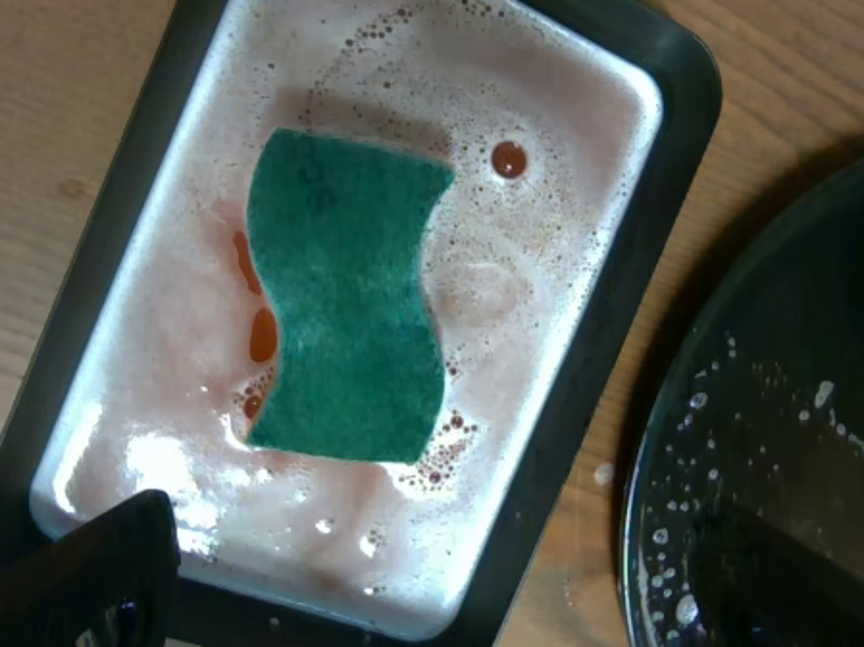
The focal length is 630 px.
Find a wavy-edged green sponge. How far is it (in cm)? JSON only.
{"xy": [349, 293], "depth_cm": 22.8}
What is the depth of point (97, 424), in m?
0.234
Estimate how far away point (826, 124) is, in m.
0.292
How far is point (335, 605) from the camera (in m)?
0.262
